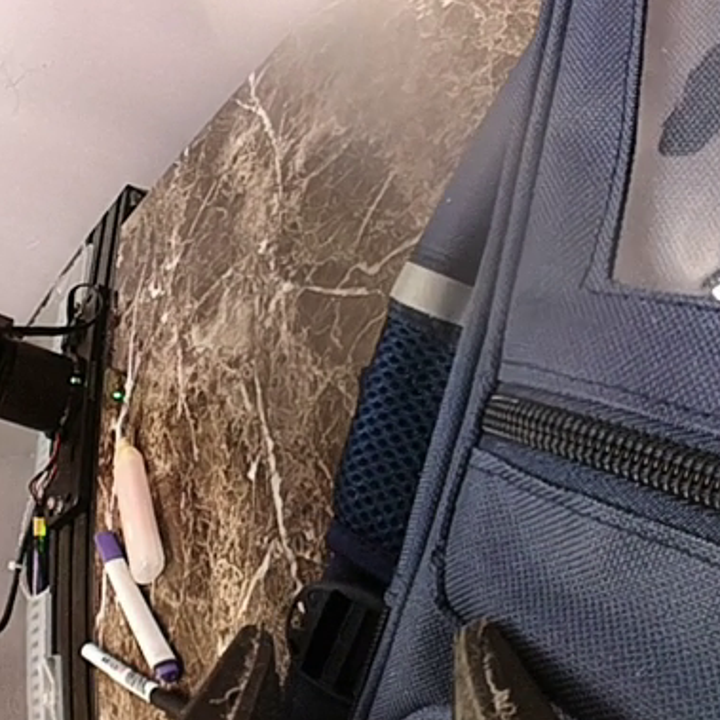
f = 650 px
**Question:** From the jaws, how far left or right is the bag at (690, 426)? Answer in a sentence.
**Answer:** My estimate is 42mm right.

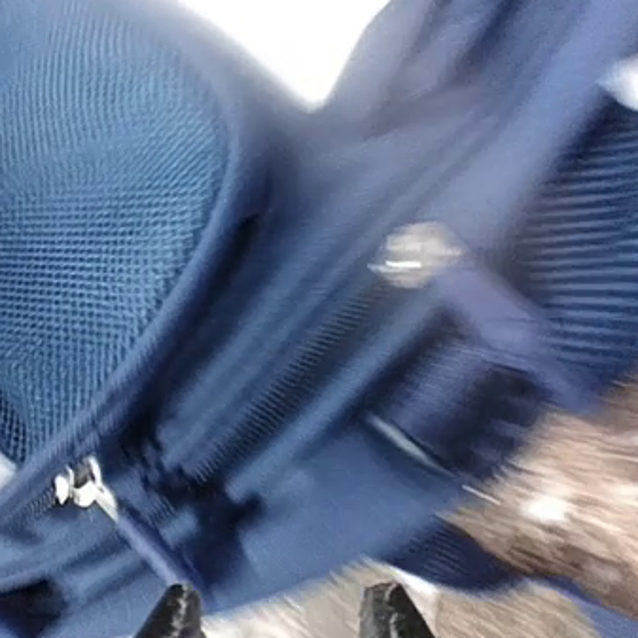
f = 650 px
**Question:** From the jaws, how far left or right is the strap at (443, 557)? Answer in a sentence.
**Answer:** My estimate is 51mm right.

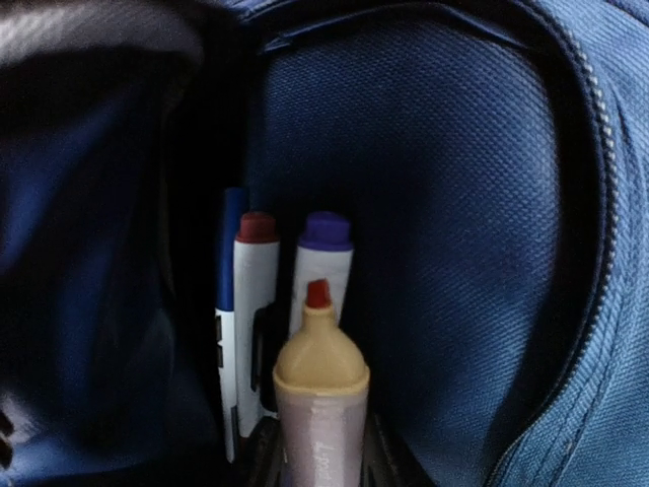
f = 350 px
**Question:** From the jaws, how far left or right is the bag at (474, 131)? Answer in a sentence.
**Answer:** My estimate is 26mm right.

